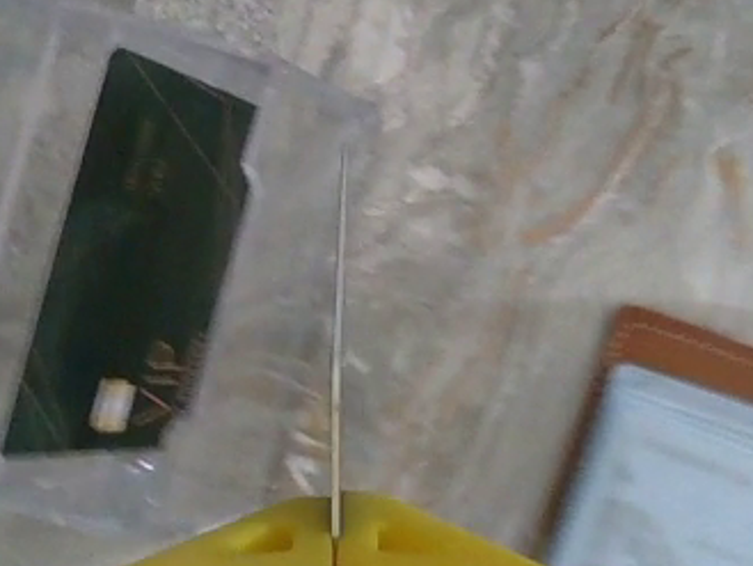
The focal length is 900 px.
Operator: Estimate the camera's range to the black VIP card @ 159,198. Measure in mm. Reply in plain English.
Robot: The distance from the camera to the black VIP card @ 159,198 is 196 millimeters.
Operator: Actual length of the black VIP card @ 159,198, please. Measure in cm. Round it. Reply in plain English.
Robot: The true length of the black VIP card @ 159,198, not its pixel size, is 8 centimeters.
